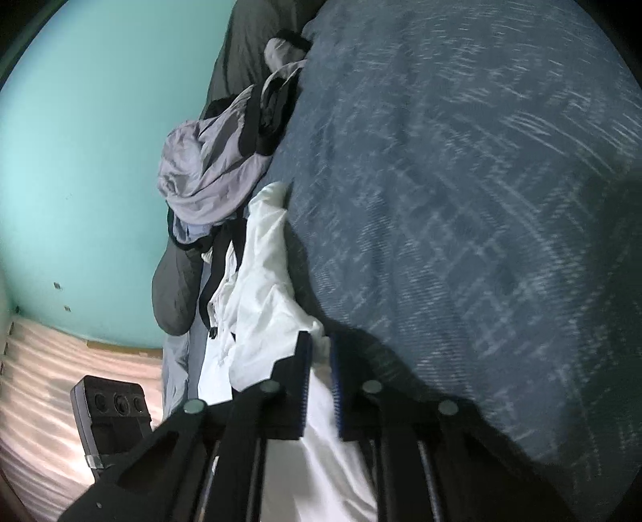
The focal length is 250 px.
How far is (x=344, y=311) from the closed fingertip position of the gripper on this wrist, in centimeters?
2.1

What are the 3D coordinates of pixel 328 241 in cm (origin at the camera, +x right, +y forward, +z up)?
(0.5, 15.7, 2.1)

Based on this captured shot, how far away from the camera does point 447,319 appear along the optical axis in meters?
0.078

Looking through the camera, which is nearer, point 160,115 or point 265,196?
point 265,196

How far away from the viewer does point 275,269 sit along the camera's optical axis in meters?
0.180

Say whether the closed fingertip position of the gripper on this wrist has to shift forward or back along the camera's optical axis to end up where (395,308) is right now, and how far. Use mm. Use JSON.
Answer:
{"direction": "back", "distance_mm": 26}

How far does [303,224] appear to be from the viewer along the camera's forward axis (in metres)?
0.187

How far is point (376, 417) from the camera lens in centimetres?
7.2

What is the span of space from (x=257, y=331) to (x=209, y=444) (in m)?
0.104

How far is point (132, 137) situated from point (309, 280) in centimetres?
117.5

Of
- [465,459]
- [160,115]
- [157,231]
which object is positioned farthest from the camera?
[157,231]

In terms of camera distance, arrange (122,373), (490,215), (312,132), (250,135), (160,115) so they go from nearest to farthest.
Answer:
1. (490,215)
2. (312,132)
3. (250,135)
4. (160,115)
5. (122,373)

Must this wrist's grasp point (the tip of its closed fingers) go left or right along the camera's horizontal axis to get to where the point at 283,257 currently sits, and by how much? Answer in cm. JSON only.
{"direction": "left", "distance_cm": 2.9}

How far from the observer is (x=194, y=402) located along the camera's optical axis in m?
0.070

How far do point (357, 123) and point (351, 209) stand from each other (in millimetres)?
65

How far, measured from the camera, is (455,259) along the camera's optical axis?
3.11 inches

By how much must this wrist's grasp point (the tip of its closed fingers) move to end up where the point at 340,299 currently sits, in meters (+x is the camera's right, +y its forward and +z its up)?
(0.010, 0.009, 0.022)

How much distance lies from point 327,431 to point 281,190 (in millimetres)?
208

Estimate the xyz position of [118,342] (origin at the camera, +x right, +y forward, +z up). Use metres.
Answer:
(-1.866, 1.650, -0.631)

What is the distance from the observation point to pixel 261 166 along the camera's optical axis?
35.3cm

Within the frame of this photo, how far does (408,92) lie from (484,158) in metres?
0.068

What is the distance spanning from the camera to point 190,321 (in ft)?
3.640

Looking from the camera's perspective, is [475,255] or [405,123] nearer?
[475,255]

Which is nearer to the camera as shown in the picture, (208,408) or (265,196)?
(208,408)

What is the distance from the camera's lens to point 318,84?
0.784ft

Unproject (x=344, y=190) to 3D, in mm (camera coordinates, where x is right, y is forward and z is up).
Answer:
(15, 150, 53)

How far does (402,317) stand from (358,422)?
47mm
